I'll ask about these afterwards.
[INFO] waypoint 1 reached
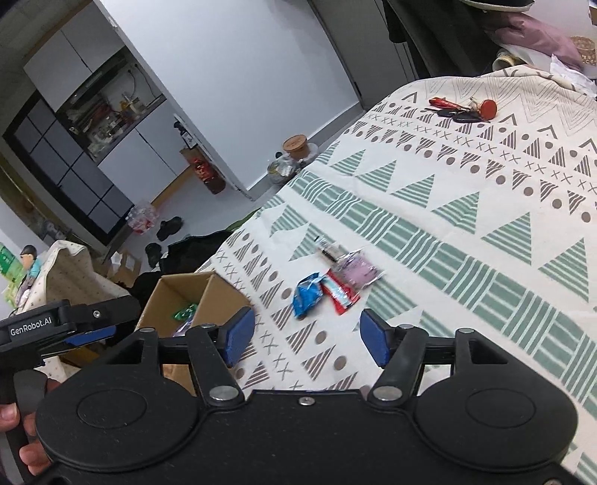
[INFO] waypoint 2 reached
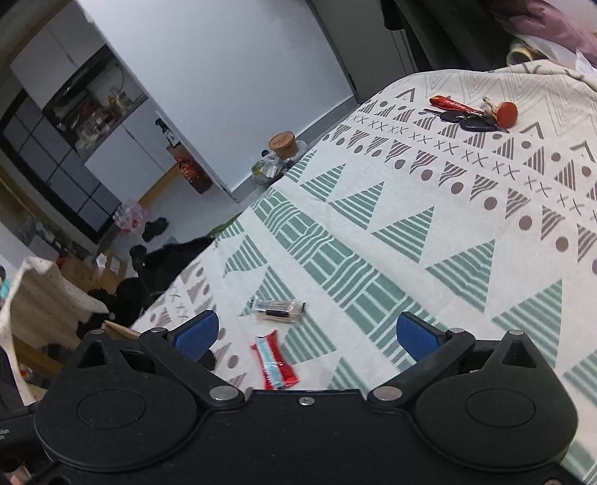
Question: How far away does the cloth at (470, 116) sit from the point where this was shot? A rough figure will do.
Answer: It's 33 centimetres away.

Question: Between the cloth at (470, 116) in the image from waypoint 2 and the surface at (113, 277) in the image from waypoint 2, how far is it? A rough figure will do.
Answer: Around 195 centimetres, point to point.

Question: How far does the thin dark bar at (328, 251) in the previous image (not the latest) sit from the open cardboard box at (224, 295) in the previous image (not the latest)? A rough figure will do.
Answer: About 15 centimetres, straight-line.

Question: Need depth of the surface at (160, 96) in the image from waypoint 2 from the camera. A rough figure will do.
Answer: It's about 97 centimetres away.

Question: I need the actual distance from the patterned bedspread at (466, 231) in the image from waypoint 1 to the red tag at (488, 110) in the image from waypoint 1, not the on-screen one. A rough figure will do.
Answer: About 28 centimetres.

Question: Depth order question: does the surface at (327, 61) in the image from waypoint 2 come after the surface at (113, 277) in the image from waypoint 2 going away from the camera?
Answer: no

